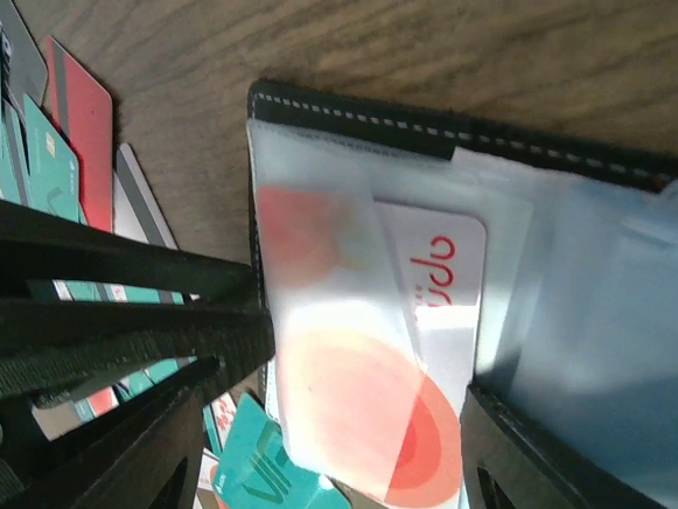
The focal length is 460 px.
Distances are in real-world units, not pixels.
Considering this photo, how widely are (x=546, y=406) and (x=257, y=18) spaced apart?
10.2 cm

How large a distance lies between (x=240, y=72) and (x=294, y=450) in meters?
0.11

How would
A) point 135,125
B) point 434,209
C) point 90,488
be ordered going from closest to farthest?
point 90,488, point 434,209, point 135,125

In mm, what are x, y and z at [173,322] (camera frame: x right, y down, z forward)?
(-38, 16, 103)

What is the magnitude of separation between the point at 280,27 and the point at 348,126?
0.03 metres

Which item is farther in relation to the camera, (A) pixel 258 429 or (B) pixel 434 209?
(A) pixel 258 429

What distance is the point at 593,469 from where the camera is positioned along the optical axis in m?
0.06

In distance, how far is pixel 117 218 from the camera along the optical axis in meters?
0.19

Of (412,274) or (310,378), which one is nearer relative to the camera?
(412,274)

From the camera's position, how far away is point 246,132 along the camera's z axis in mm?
119

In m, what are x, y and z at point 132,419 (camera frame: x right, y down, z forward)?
(-0.034, 0.028, 0.075)

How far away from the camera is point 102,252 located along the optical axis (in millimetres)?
113

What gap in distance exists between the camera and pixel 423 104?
85mm

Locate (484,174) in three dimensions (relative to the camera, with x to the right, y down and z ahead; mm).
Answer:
(25, -14, 78)

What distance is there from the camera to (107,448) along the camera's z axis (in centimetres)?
6.5

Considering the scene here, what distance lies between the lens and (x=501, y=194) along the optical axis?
7.8 cm

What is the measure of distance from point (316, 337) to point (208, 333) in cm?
2.7

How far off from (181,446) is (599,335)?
3.05 inches

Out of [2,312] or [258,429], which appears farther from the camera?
[258,429]

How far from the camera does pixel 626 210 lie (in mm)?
67

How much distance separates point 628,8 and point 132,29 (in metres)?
0.13

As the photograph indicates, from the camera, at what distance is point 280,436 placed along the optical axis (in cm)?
16.0

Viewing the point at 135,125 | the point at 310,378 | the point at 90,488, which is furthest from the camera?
the point at 135,125
